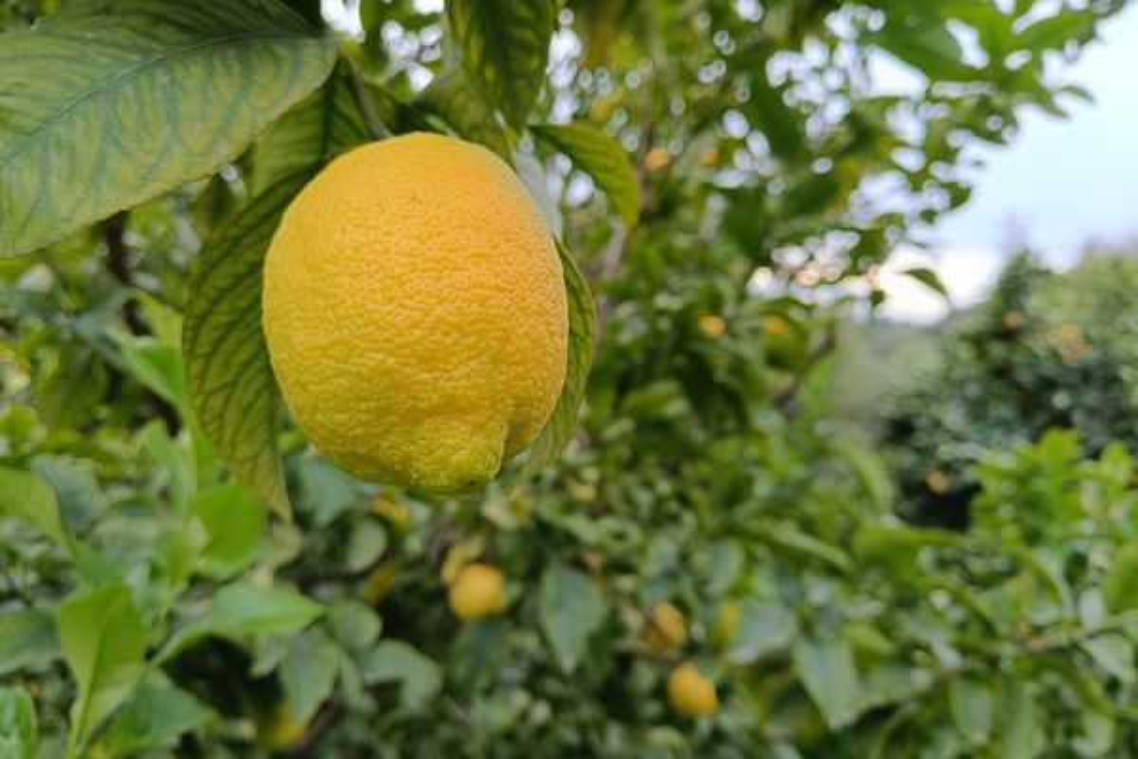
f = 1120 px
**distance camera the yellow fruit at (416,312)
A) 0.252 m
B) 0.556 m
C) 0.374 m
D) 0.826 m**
A

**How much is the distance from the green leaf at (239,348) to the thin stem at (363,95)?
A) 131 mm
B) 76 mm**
B

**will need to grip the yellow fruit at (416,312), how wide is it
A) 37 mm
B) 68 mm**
B

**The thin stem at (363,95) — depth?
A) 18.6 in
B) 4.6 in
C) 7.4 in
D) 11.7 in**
D

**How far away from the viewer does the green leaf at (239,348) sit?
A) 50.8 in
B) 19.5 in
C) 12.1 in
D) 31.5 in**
C

